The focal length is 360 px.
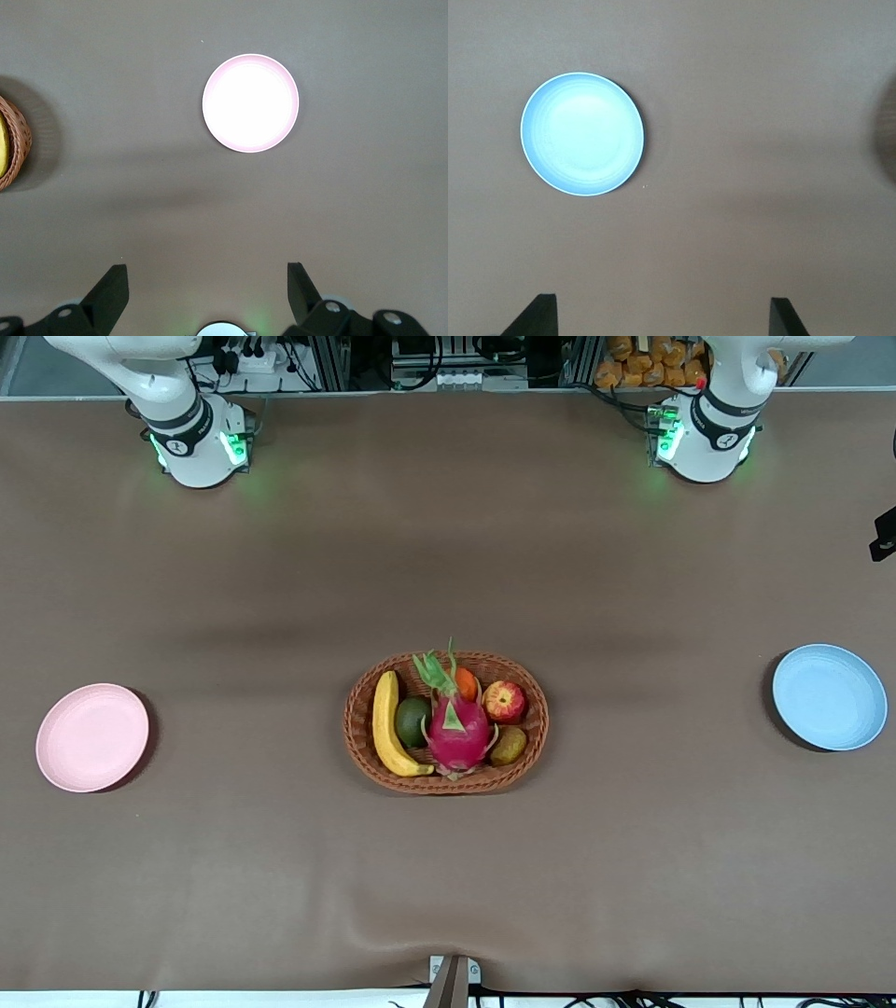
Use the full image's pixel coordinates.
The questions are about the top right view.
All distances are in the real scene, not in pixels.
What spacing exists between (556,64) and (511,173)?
0.201 meters

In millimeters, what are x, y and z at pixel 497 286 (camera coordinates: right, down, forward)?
(-325, 221, 675)

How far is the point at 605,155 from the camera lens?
0.608 m

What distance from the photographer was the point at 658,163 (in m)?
0.613

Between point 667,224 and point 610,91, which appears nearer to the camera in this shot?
point 610,91

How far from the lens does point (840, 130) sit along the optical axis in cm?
58.8

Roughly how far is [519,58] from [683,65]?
264 mm

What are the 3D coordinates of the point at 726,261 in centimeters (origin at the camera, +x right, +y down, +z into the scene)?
(9.8, 17.0, 64.2)

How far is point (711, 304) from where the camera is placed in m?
0.660

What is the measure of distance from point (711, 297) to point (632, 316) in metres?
0.153

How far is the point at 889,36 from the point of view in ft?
1.828

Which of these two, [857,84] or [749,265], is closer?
[857,84]

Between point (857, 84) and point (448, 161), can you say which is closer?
point (857, 84)

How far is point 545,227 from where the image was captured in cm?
64.6

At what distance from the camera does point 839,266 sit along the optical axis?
634 millimetres

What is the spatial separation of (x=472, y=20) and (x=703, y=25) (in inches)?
14.24

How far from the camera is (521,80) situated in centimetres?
59.7
